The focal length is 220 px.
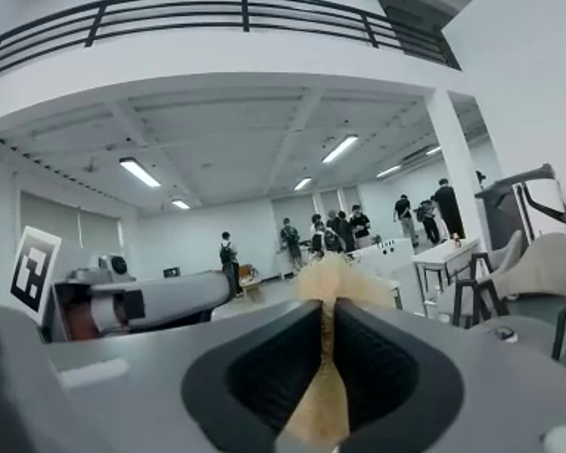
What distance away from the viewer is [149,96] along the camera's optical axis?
1905 millimetres

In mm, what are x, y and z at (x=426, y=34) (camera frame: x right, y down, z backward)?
(2233, -3137, -2328)

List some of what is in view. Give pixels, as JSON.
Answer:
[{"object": "sponge", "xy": [329, 292]}]

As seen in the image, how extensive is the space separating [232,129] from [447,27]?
3.844 meters

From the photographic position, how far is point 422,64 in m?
1.959

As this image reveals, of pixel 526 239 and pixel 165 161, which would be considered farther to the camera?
pixel 165 161

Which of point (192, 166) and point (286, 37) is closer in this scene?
point (286, 37)

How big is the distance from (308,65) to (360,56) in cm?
64.4

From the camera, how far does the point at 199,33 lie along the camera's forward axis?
143.9 centimetres

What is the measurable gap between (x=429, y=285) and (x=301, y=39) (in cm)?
362.1

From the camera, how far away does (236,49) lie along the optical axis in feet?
4.937

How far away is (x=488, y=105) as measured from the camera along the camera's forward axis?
6.533 ft

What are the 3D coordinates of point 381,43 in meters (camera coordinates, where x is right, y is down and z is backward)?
(1.164, -2.335, -2.078)

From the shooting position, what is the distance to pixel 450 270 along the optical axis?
1.803 metres

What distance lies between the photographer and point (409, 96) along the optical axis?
8.561ft

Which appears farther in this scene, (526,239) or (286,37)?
(286,37)

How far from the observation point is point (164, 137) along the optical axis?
2760 millimetres

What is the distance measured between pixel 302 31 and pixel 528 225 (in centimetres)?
293.1
